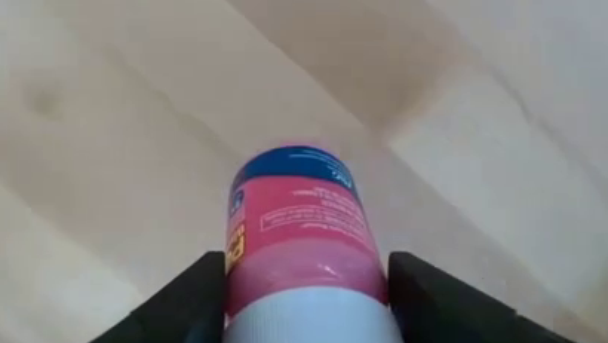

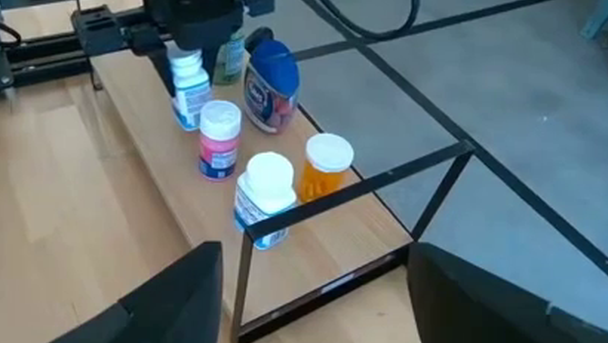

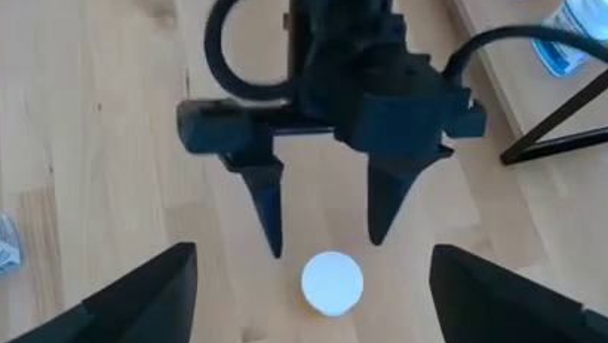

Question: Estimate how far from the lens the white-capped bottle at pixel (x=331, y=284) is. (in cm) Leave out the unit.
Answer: 35.8

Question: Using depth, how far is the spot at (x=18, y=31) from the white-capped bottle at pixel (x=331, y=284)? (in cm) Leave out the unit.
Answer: 41.0

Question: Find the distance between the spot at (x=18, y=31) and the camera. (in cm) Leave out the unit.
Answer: 47.8

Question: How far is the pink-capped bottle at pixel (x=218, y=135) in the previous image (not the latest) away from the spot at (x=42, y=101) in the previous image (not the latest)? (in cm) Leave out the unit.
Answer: 30.1

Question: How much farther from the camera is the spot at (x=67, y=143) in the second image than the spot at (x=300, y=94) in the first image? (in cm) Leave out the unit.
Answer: 35.8

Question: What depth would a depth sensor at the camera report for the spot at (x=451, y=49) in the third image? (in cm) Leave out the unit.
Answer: 52.1

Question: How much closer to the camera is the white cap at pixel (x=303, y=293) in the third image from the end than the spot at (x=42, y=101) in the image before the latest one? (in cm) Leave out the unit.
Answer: 51.1

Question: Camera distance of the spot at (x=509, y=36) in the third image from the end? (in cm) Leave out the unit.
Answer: 18.3

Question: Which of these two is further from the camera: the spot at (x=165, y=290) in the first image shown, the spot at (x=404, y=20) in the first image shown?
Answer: spot at (x=404, y=20) in the first image shown

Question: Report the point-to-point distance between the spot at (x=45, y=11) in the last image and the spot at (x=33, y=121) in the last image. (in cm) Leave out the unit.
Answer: 13.0

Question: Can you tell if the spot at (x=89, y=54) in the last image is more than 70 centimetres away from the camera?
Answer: No.

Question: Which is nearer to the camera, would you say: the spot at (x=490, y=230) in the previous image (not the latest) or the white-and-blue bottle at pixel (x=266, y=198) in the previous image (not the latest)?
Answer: white-and-blue bottle at pixel (x=266, y=198) in the previous image (not the latest)

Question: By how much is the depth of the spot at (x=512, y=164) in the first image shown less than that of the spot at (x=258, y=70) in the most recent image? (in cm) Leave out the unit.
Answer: 29.1

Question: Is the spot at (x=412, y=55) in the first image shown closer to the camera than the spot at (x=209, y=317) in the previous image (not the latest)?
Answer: No.

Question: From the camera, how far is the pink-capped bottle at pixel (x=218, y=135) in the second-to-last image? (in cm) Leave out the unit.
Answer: 45.5

